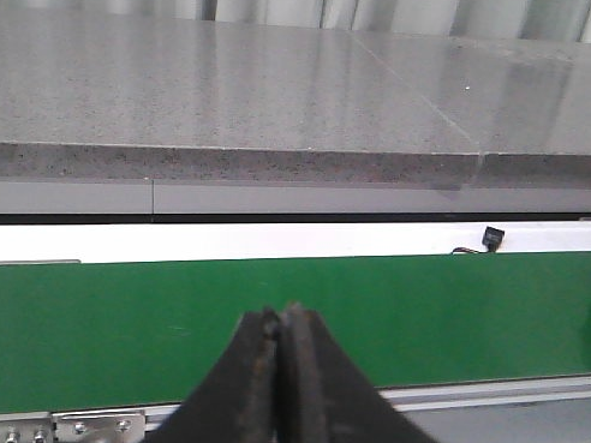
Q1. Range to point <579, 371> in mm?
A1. Its depth is about 410 millimeters.

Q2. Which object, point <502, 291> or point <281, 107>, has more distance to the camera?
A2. My answer is point <281, 107>.

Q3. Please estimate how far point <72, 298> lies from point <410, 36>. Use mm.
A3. About 1013 millimeters apart.

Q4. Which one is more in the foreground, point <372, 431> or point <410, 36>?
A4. Going with point <372, 431>.

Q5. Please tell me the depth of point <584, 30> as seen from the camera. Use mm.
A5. Roughly 1358 millimeters from the viewpoint.

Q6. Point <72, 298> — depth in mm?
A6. About 424 millimeters.

